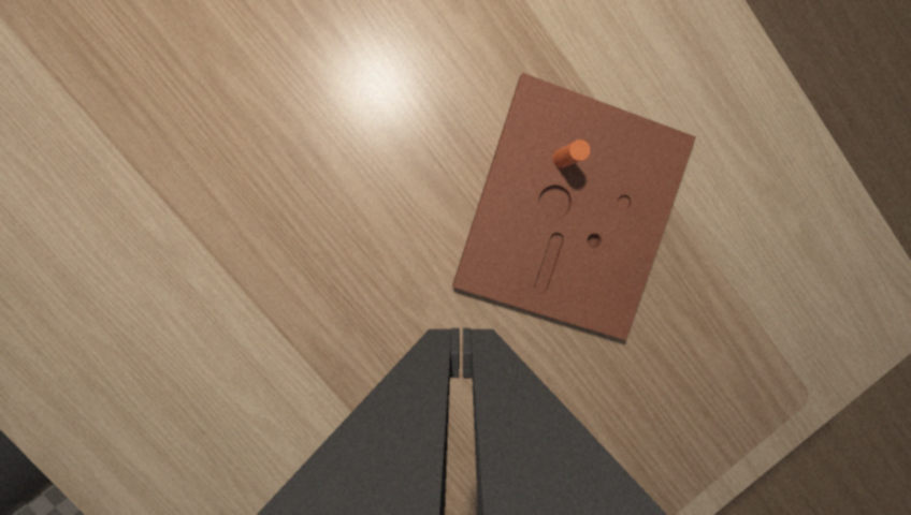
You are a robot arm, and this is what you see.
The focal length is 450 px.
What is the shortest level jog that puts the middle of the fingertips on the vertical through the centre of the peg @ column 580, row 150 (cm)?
about 12.7cm
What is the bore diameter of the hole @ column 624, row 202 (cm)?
about 1.2cm
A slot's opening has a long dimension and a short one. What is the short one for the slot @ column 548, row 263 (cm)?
about 1.1cm
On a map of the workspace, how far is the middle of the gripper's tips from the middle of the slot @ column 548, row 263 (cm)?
about 8.8cm
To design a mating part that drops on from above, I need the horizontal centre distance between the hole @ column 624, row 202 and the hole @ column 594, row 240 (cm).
about 3.7cm
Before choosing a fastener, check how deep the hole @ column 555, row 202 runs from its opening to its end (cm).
about 0.7cm
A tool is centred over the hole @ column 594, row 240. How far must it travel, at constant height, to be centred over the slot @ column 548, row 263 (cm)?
about 3.9cm
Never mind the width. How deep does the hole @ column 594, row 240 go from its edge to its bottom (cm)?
about 1.0cm
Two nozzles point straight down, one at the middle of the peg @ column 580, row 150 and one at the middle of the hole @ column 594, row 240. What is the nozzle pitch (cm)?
about 6.7cm
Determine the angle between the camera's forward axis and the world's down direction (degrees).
about 7 degrees
